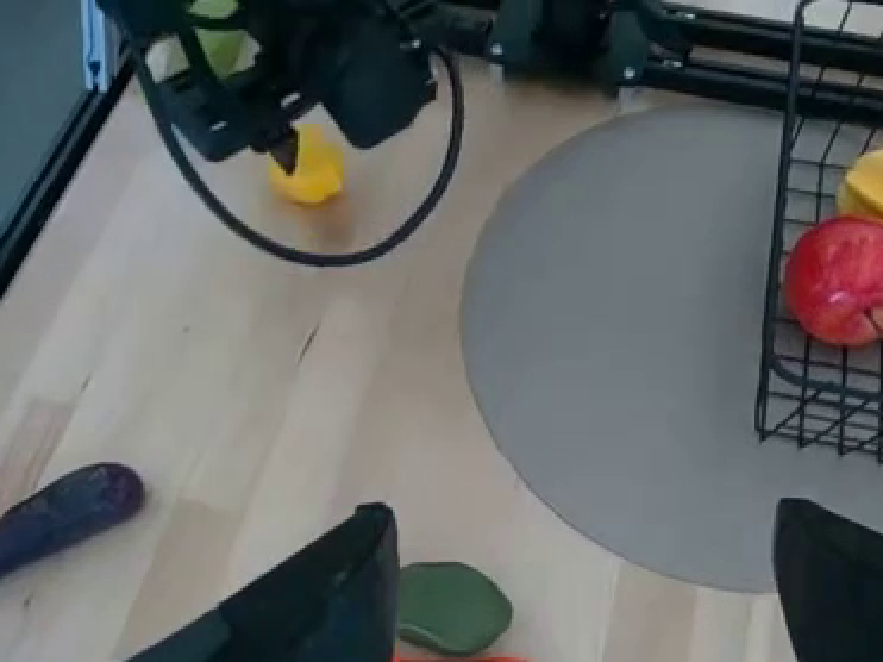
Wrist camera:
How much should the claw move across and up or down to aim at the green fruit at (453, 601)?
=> I'd say 43 millimeters left and 181 millimeters down.
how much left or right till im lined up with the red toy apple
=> 201 millimeters right.
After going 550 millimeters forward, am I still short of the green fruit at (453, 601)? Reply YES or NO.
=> NO
